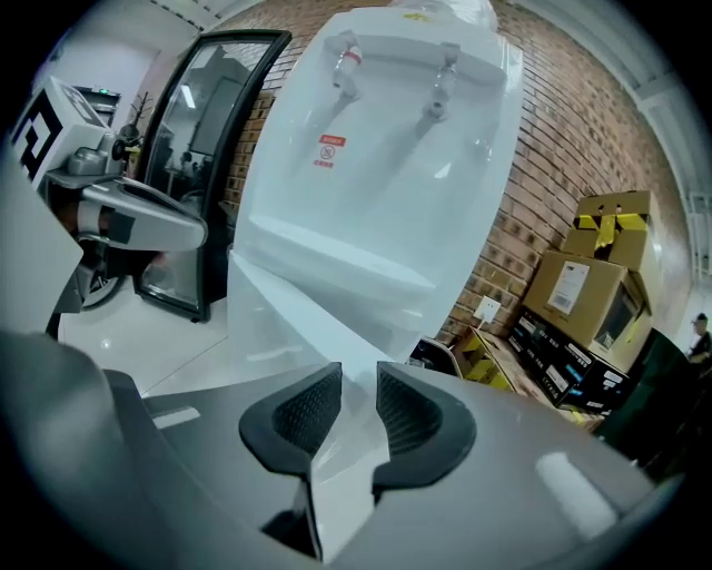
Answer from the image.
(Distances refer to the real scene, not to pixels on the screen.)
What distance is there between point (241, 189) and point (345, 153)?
75.4 centimetres
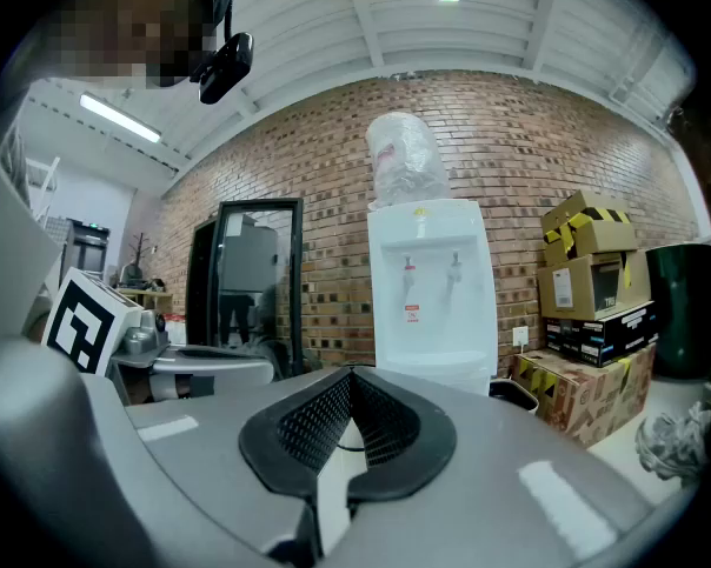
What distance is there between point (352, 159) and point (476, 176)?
72.8 centimetres
